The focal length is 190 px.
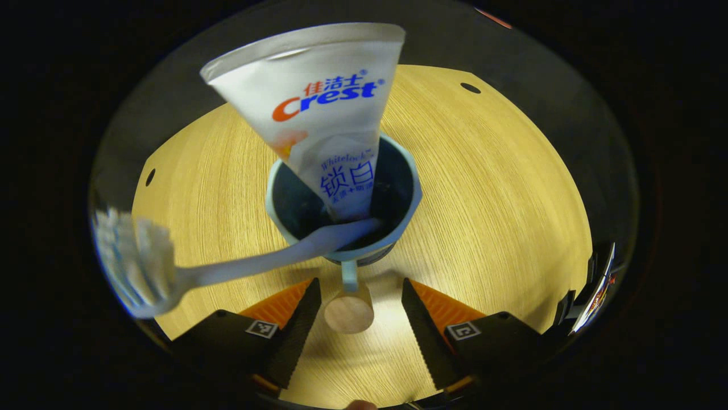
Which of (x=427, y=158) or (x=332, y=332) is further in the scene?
(x=427, y=158)

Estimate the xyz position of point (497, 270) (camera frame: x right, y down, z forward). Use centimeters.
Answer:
(15.9, 8.3, 16.1)

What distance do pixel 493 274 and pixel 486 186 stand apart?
128mm

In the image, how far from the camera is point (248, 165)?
210 mm

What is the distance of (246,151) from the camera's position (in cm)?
22.0

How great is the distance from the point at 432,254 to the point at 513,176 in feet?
0.65

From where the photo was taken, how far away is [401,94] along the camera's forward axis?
0.26 meters

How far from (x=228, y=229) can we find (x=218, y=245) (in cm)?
3.0

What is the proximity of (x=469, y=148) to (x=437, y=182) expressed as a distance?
0.10 metres

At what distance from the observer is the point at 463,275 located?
0.16m

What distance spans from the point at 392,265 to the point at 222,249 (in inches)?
8.01

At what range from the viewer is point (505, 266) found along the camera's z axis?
0.16 metres

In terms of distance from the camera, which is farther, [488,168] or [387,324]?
[488,168]

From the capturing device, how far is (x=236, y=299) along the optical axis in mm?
151

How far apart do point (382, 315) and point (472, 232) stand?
144 mm

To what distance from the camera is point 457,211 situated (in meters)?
0.19

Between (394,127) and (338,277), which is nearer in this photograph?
(338,277)

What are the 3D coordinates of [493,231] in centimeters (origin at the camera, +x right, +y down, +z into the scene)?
(15.7, 3.1, 17.8)

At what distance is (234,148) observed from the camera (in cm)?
22.4

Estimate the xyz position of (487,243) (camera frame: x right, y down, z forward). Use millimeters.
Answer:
(144, 45, 174)

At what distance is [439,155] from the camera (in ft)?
0.70
